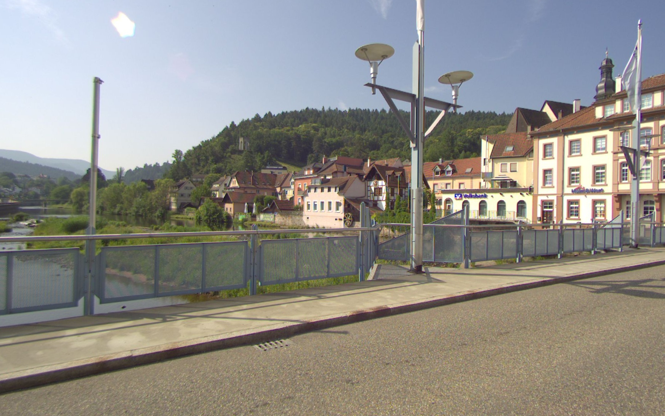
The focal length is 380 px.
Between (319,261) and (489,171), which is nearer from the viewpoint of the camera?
(319,261)

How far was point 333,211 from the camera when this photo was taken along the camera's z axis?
73276 mm

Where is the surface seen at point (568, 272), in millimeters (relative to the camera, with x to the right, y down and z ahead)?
(5157, 1352, 8376)

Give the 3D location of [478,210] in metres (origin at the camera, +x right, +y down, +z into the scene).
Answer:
(19.87, 0.34, 51.66)

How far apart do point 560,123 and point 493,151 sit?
19293mm

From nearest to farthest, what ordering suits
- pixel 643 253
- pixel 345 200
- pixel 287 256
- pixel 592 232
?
pixel 287 256 → pixel 643 253 → pixel 592 232 → pixel 345 200

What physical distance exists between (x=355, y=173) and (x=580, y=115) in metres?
39.1

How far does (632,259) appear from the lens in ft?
34.3

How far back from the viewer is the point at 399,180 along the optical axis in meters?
74.8

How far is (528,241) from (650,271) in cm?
266

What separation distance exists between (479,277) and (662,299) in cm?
276

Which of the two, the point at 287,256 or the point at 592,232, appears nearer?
the point at 287,256

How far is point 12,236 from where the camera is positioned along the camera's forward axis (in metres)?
4.18

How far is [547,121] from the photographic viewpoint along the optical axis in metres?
46.3

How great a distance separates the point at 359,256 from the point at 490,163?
200 ft

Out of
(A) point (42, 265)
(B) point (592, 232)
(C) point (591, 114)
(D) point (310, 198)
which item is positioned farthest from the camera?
(D) point (310, 198)

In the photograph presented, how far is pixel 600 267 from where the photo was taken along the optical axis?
9.23 m

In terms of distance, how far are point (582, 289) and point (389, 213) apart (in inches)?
2206

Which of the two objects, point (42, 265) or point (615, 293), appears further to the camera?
point (615, 293)

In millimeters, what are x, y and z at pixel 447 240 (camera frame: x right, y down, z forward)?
(2778, 760, 9163)

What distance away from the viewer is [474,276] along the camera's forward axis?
7.51m

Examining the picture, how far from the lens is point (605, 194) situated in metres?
39.3

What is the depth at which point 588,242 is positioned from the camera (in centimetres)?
1299
